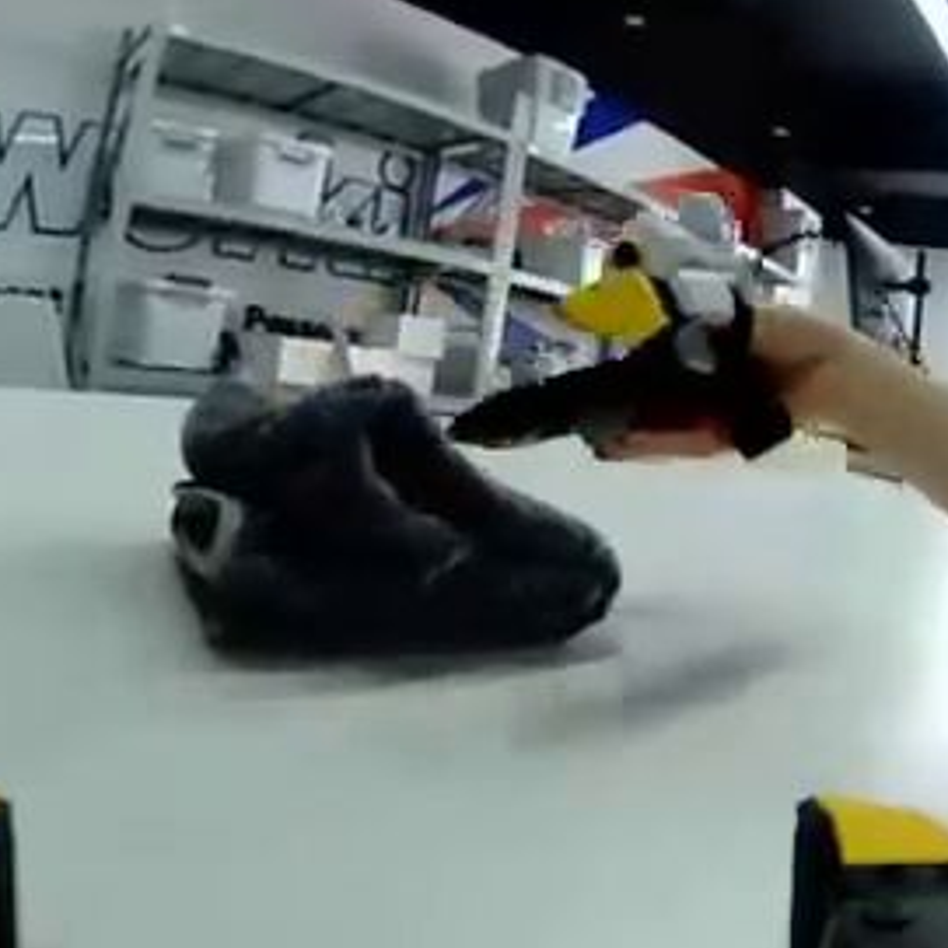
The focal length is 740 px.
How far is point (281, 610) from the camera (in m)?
0.28
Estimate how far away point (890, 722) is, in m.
0.28
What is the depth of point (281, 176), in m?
2.62
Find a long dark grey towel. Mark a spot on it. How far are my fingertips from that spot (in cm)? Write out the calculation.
Where the fingertips would meet: pixel (424, 754), depth ≈ 12.4 cm
Long dark grey towel: pixel (341, 526), depth ≈ 27.1 cm
Ahead = object depth - fingertip depth = 27.1 - 12.4 = 14.7 cm
Right of the fingertips ≈ -3.4 cm
Down from the fingertips ≈ -3.0 cm
Total distance = sqrt(ahead^2 + right^2 + down^2) = sqrt(14.7^2 + (-3.4)^2 + (-3.0)^2) = 15.4 cm
